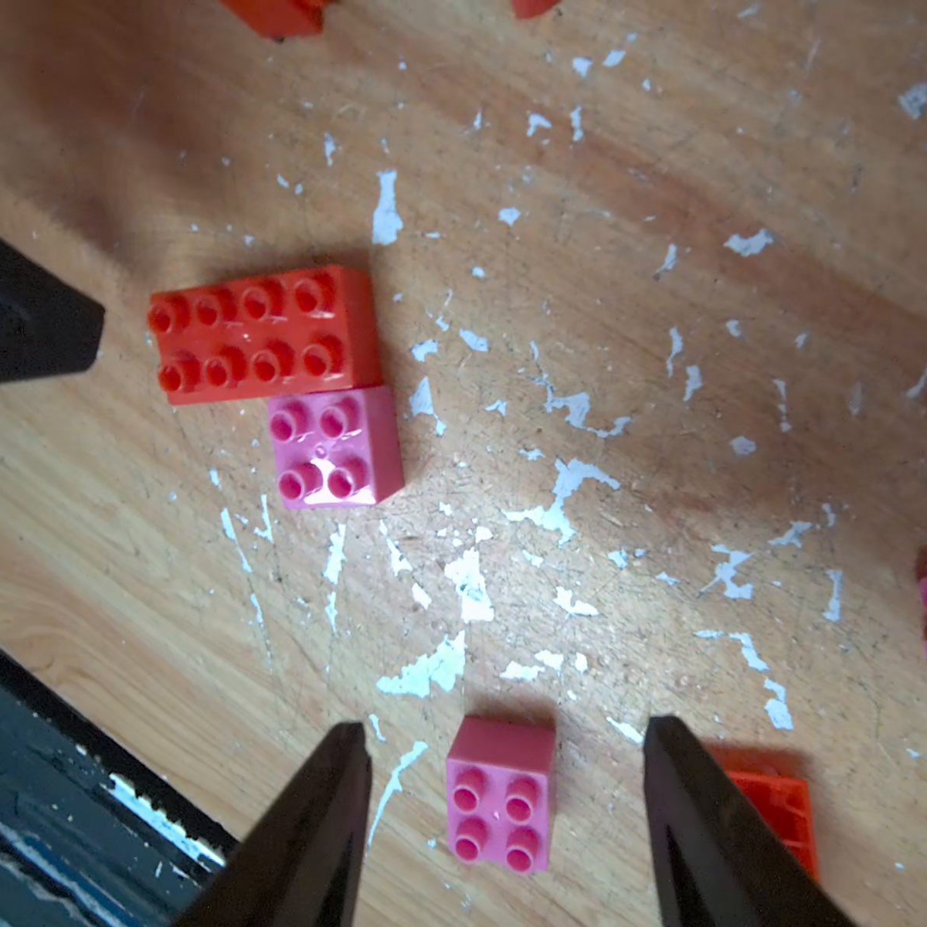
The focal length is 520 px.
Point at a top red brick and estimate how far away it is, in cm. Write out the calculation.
Location: (261, 336)
Edges: (160, 350), (374, 323)
Apparent size = √((374 - 160)² + (350 - 323)²) = 216 px
Actual size ≈ 6.7 cm
Depth = focal length × actual size / apparent size = 520 × 6.7 / 216 = 16.1 cm
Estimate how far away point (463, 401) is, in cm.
16.1
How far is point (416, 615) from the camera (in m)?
0.178
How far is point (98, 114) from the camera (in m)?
0.173
